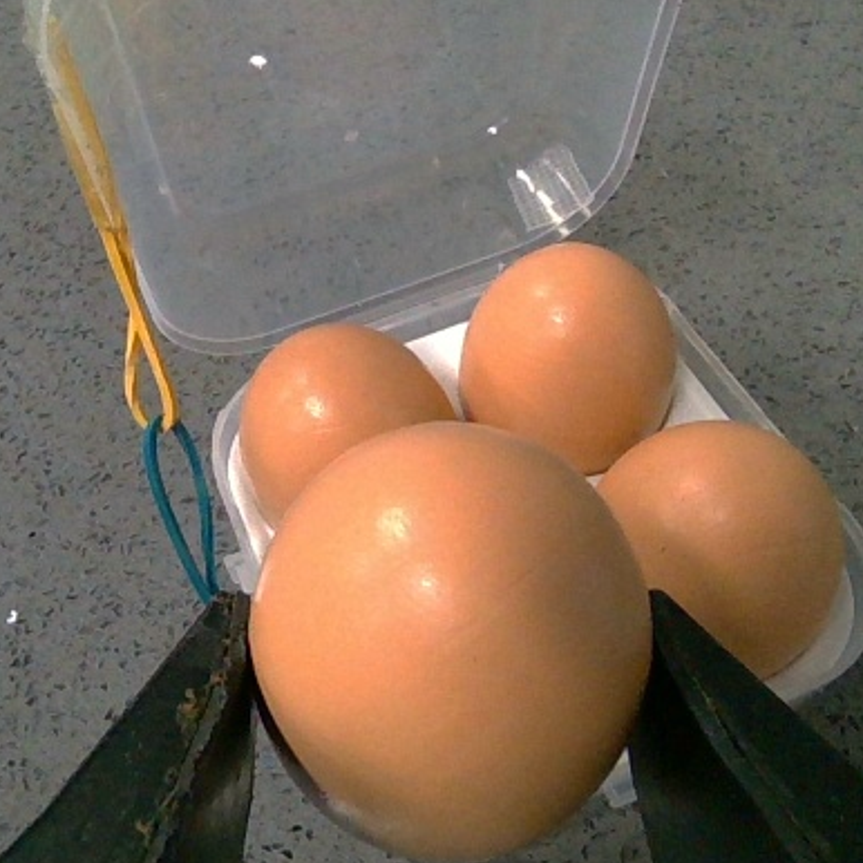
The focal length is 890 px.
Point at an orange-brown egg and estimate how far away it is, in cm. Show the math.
Position in the image: (727, 513)
Opposite edges: (647, 441), (826, 620)
Apparent size = √((826 − 647)² + (620 − 441)²) = 253 px
Physical size ≈ 3.8 cm
Distance = focal length × physical size ÷ apparent size = 890 × 3.8 ÷ 253 = 13.4 cm
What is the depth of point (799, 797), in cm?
6.8
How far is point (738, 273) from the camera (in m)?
0.238
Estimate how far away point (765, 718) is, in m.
0.077
